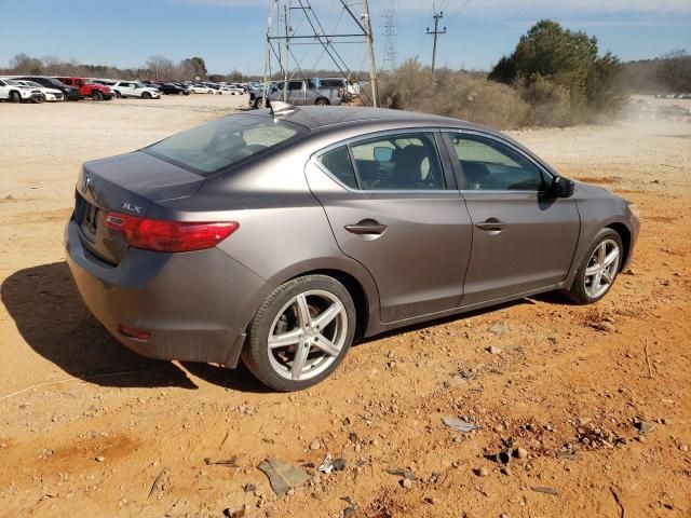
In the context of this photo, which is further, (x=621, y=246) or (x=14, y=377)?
(x=621, y=246)

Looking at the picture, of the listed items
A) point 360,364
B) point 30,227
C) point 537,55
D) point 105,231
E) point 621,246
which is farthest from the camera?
point 537,55

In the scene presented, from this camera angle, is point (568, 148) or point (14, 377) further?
point (568, 148)

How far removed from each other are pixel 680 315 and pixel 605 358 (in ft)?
4.42

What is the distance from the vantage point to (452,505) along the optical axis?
8.57 feet

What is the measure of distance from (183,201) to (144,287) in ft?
1.58

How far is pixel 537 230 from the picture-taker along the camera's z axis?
4.28m

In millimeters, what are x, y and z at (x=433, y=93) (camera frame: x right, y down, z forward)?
(4672, -8799, 30438)

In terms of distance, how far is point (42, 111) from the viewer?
3075 centimetres

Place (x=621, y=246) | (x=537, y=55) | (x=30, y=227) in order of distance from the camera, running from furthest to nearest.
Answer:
(x=537, y=55)
(x=30, y=227)
(x=621, y=246)

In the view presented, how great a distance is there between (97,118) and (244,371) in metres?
27.5

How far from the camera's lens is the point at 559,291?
202 inches

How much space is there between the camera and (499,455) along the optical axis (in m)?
2.97

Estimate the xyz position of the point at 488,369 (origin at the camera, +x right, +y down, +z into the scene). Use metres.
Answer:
(0.97, 0.75, 3.90)

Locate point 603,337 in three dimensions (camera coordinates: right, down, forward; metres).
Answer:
(2.02, 0.61, 4.49)

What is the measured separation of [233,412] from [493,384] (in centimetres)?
166

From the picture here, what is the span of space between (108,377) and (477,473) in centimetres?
227

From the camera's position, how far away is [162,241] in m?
2.88

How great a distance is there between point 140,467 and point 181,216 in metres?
1.25

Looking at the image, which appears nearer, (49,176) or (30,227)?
(30,227)

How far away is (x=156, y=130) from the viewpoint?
74.9 feet

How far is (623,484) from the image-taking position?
280cm

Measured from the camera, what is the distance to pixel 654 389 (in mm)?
3725
